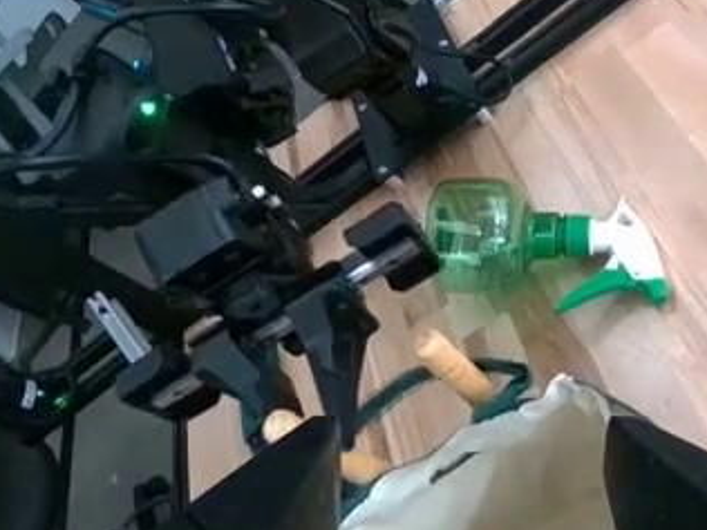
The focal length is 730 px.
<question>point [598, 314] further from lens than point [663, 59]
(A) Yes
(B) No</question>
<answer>B</answer>
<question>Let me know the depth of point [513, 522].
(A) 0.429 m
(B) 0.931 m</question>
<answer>A</answer>
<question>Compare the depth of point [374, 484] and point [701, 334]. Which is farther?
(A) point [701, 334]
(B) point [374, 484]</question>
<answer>A</answer>
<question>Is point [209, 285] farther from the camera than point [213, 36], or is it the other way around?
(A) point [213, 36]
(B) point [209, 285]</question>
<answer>A</answer>
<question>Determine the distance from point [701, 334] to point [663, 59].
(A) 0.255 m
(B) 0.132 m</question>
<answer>A</answer>
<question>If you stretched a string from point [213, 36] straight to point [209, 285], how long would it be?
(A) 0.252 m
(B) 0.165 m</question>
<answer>B</answer>
